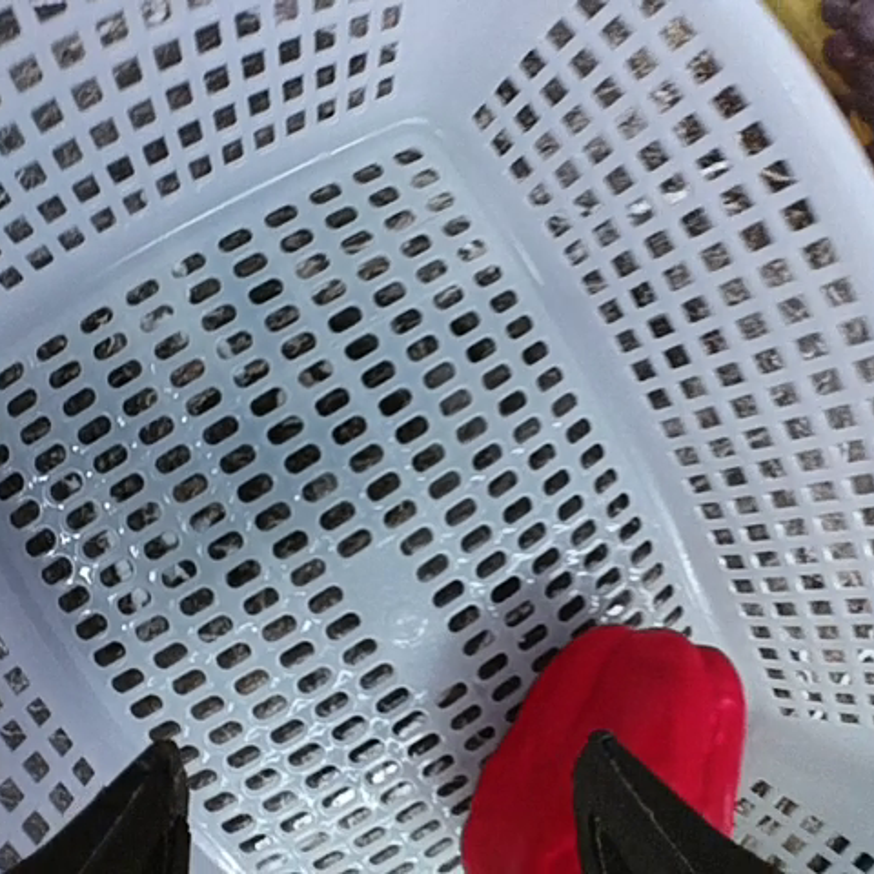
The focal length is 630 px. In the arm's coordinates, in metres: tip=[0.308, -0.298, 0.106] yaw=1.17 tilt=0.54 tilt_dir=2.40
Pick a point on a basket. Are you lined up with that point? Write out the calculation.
Basket: at (284, 359)
Spot straight below the gripper: (324, 651)
Error right in the image ~ -0.010 m
Error up in the image ~ 0.085 m
Image right, in the arm's axes = (cos(yaw), sin(yaw)) = (cos(1.17), sin(1.17)) = (0.390, 0.921)
Image up, in the arm's axes = (-sin(yaw), cos(yaw)) = (-0.921, 0.390)
Move = error right * image right + error up * image up = -0.010 * (0.390, 0.921) + 0.085 * (-0.921, 0.390) = (-0.082, 0.024) m
Target = tip + move = (0.308, -0.298) + (-0.082, 0.024) = (0.226, -0.274) m
Distance to move = sqrt((-0.082)**2 + 0.024**2) = 0.085 m
Lined up (within 0.02 m)? 0.085 >= 0.02, so no
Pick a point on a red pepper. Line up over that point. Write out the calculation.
Red pepper: at (665, 692)
Spot straight below the gripper: (324, 651)
Error right in the image ~ 0.081 m
Error up in the image ~ -0.007 m
Image right, in the arm's axes = (cos(yaw), sin(yaw)) = (cos(1.17), sin(1.17)) = (0.390, 0.921)
Image up, in the arm's axes = (-sin(yaw), cos(yaw)) = (-0.921, 0.390)
Move = error right * image right + error up * image up = 0.081 * (0.390, 0.921) + (-0.007) * (-0.921, 0.390) = (0.038, 0.072) m
Target = tip + move = (0.308, -0.298) + (0.038, 0.072) = (0.346, -0.226) m
Distance to move = sqrt(0.038**2 + 0.072**2) = 0.081 m
Lined up before moving (within 0.02 m)? 0.081 >= 0.02, so no
